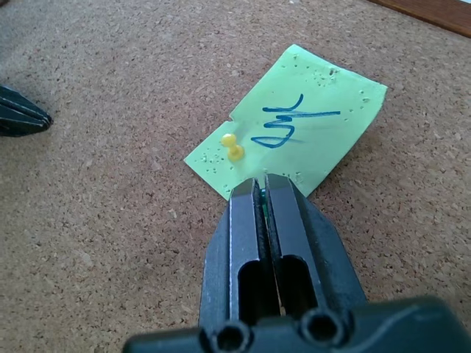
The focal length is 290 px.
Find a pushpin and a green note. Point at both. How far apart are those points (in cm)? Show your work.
Pushpin: at (229, 140), depth ~ 12.3 cm
Green note: at (305, 114), depth ~ 12.9 cm
Difference in the image plane ~ 3.6 cm
Depth difference = 12.9 - 12.3 = 0.6 cm
Total distance = sqrt(difference in the image plane**2 + depth difference**2) = sqrt(3.6**2 + 0.6**2) = 3.6 cm
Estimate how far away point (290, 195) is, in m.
0.081
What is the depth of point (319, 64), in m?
0.134
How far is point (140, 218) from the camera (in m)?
0.127
